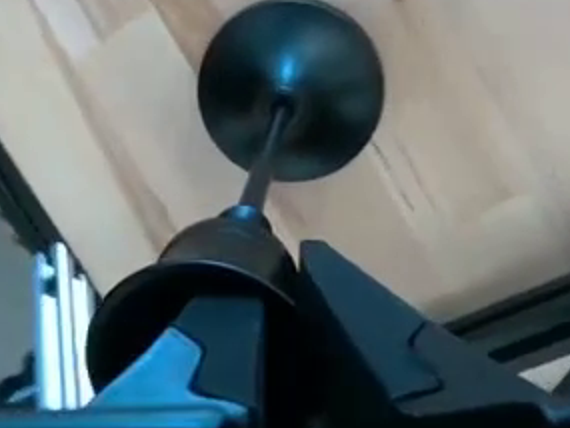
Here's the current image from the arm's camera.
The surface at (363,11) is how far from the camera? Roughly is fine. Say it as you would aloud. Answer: Two hundred forty-nine millimetres
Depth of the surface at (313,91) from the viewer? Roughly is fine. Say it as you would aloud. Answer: Two hundred thirty-four millimetres
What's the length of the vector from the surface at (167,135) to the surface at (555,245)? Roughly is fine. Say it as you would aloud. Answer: One hundred sixty-eight millimetres
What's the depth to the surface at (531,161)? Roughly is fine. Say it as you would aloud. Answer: Two hundred fifty-nine millimetres
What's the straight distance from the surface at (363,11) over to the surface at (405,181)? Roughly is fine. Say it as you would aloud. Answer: Seventy-one millimetres
